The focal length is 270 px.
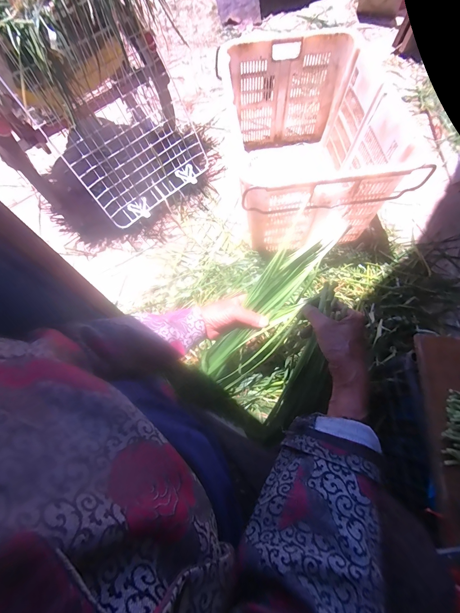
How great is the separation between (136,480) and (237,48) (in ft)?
4.234

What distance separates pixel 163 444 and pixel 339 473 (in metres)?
0.184

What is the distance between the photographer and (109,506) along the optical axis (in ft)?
0.582

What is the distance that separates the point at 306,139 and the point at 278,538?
57.74 inches

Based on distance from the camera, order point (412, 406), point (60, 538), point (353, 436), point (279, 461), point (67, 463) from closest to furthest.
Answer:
point (60, 538)
point (67, 463)
point (353, 436)
point (279, 461)
point (412, 406)

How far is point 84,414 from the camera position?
0.209m

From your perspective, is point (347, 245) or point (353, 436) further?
point (347, 245)

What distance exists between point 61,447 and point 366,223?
3.218 feet

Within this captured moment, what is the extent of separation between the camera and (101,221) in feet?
3.563

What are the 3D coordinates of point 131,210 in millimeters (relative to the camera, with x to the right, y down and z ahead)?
(-354, -344, 964)

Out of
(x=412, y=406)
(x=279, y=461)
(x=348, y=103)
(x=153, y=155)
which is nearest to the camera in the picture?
(x=279, y=461)

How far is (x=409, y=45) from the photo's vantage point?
4.936 feet

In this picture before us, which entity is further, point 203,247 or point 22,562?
point 203,247

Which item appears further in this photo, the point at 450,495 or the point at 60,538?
the point at 450,495

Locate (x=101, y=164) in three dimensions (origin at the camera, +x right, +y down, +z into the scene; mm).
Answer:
(-411, -451, 853)

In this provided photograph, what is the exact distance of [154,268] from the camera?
100.8 cm

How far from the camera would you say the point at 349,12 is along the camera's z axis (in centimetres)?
183.3

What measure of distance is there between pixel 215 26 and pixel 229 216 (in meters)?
1.655

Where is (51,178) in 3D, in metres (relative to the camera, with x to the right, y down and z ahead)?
(-0.822, -0.588, 1.230)

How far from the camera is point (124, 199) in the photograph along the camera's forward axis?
0.938 metres

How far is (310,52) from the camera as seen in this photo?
99.7cm

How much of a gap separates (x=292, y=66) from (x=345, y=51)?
185 millimetres

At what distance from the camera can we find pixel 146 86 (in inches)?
36.27
